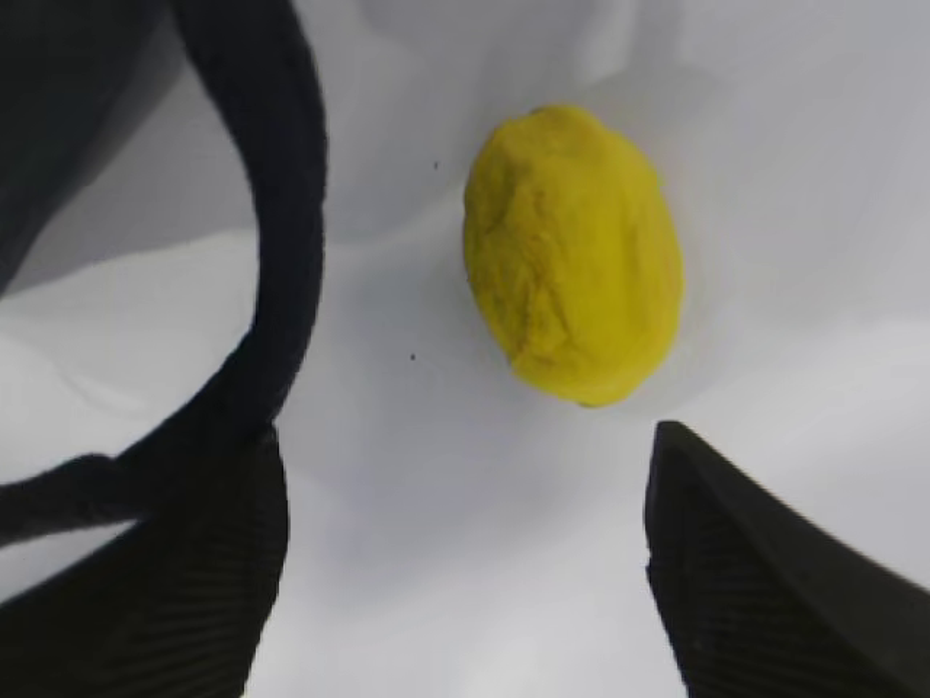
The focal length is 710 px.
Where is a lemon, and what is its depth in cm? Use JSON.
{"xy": [573, 255], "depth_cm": 16.0}
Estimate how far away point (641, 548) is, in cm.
20.7
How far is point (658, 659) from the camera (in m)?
0.210
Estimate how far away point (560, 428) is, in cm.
20.8
